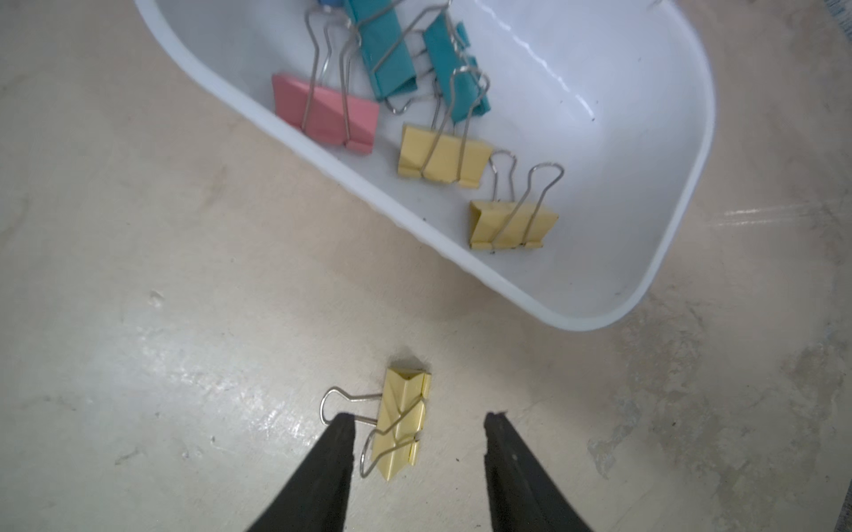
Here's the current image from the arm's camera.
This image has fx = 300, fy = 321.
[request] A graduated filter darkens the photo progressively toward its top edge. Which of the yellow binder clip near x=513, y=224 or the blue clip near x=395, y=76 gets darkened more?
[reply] the blue clip
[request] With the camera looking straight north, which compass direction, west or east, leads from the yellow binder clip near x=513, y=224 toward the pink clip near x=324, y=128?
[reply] west
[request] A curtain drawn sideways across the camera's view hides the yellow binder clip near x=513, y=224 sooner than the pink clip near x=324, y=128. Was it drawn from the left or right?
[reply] right
